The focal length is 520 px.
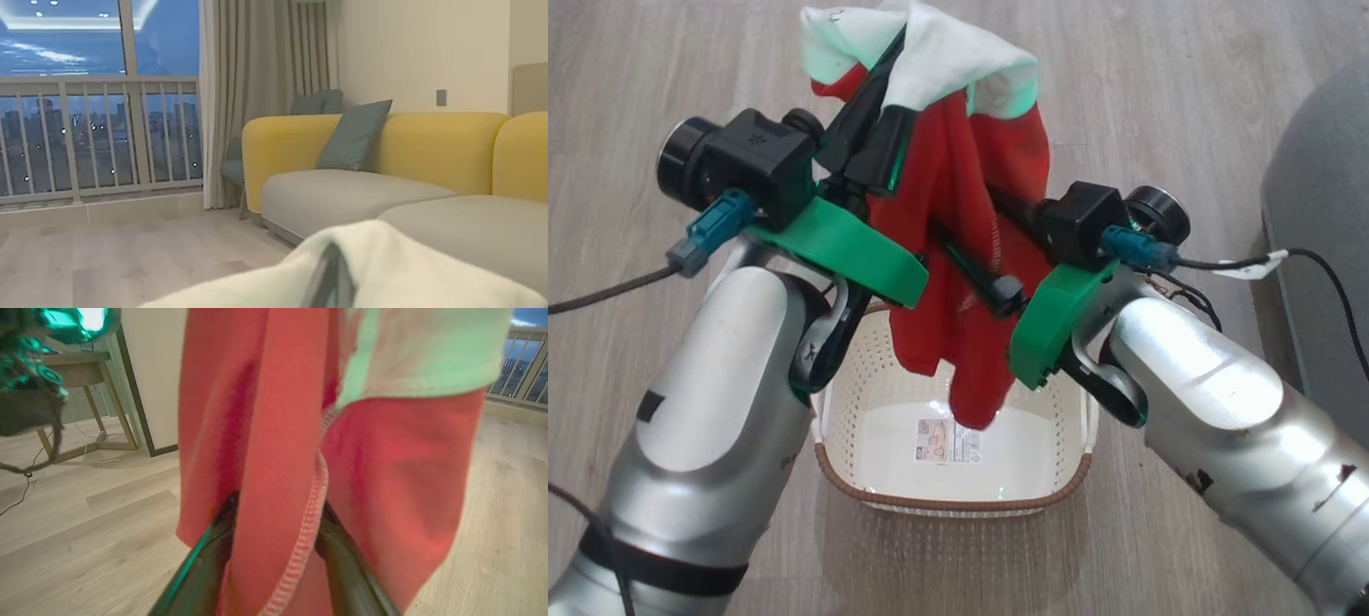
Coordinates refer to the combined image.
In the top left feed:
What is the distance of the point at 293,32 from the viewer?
3968 mm

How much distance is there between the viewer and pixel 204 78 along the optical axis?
12.781 ft

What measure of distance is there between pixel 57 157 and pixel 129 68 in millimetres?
787

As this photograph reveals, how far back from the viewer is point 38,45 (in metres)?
3.726

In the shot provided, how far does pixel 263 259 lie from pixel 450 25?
1.582 meters

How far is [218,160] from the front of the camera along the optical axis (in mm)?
3882

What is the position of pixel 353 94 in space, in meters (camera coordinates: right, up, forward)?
(0.587, 0.443, 3.806)

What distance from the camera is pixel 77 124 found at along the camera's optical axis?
150.17 inches

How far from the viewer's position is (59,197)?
3.770 m

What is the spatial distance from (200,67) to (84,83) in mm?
772

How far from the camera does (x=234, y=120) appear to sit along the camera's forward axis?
3.887 metres

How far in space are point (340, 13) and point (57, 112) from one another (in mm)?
2082

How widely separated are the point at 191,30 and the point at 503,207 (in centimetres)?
303.9

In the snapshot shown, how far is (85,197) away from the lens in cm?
380.0

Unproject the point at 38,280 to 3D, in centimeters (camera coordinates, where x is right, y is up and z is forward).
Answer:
(-103.5, -56.9, 246.8)

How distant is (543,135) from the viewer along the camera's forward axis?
5.853 feet

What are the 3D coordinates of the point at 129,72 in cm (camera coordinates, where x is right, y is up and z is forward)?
(-99.8, 57.2, 394.9)
